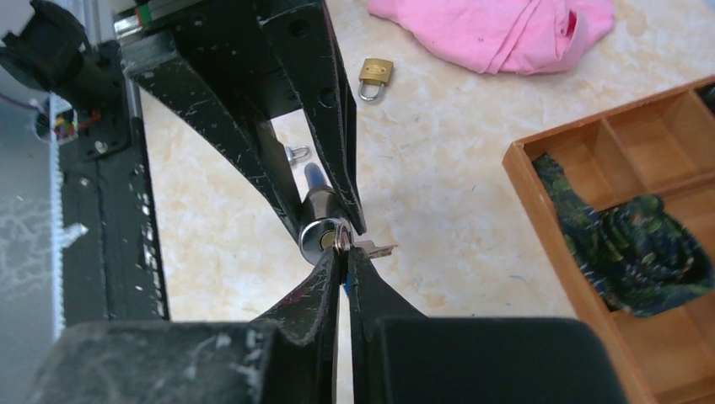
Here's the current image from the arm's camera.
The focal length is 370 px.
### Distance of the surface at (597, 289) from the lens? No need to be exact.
The surface at (597, 289) has a depth from the camera of 0.29 meters.

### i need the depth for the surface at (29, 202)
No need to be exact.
Measured from the camera, the surface at (29, 202) is 0.47 meters away.

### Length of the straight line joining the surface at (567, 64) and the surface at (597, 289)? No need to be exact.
The surface at (567, 64) and the surface at (597, 289) are 0.25 meters apart.

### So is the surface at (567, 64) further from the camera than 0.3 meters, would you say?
yes

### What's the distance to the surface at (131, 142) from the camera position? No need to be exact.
The depth at the surface at (131, 142) is 0.48 meters.

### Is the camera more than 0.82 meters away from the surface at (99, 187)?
no

